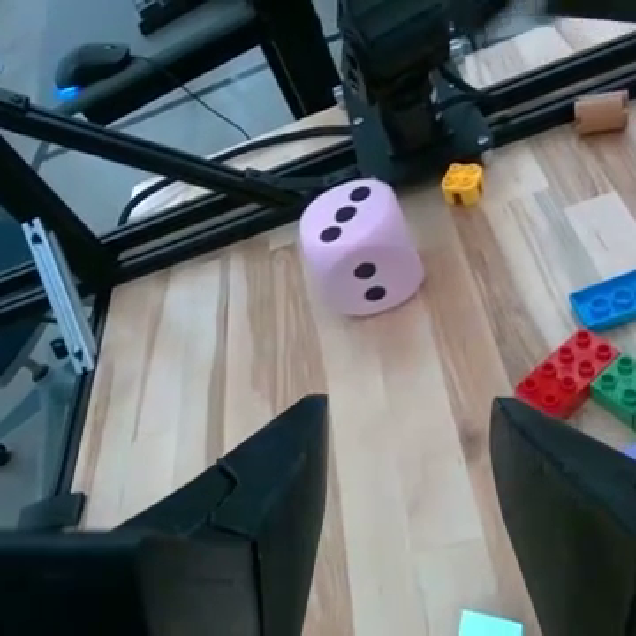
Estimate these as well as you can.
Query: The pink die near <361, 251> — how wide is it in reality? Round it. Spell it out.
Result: eight centimetres
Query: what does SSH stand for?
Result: Secure Shell
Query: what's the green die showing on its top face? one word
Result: Three, though the die is pink.
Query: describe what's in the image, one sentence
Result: A dark two-fingered gripper hovers over a light wooden tabletop with a large pink die and several colorful toy bricks, with a black metal frame along the table's edge.
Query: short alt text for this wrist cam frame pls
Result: Gripper over table with toys
